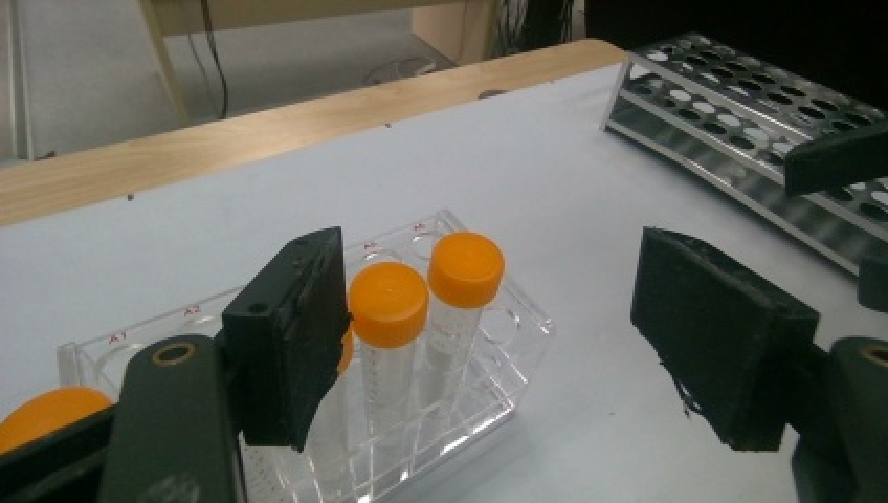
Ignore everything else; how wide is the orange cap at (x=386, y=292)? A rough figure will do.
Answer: 19 mm
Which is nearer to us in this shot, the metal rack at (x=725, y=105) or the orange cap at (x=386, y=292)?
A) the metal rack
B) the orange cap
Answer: B
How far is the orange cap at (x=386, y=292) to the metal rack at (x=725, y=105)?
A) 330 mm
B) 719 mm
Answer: A
